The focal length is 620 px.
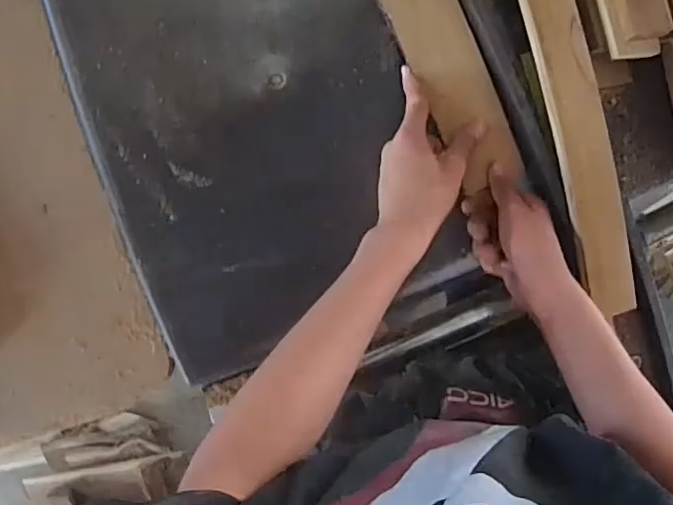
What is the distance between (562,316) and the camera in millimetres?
490

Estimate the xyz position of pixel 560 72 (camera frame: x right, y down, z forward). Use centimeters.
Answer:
(20.3, -15.8, 50.9)

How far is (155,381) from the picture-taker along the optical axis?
63.5 centimetres

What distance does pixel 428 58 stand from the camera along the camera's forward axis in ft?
1.817

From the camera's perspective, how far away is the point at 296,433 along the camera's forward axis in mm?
455

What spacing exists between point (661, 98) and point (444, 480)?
47.5 centimetres

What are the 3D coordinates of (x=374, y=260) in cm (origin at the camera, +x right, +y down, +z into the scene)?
(3.1, 0.7, 49.3)

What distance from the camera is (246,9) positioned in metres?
0.575

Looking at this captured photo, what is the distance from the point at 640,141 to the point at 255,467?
498 mm

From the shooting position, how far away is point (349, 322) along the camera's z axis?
0.469 meters

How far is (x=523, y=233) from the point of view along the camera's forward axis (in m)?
0.517

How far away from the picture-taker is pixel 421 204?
0.505m

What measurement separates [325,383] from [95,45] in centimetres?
41.1

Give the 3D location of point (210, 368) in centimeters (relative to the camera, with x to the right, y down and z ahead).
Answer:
(-13.0, 12.2, 62.3)

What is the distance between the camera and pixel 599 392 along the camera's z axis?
0.468 meters
